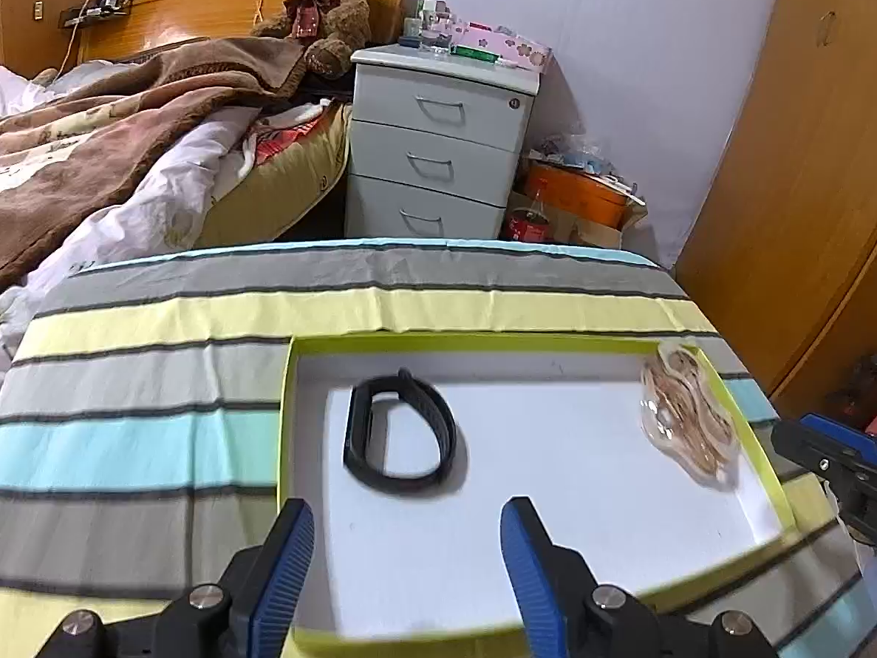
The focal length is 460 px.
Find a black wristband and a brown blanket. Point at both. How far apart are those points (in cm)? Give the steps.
Black wristband: pixel (413, 391), depth ≈ 23.5 cm
Brown blanket: pixel (89, 157), depth ≈ 59.4 cm
Offset in the image plane ≈ 71.4 cm
Depth offset = 59.4 - 23.5 = 35.9 cm
Distance = √(offset in the image plane² + depth offset²) = √(71.4² + 35.9²) = 79.9 cm
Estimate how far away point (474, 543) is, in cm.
19.7
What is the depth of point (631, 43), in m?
0.89
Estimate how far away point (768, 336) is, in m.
0.69
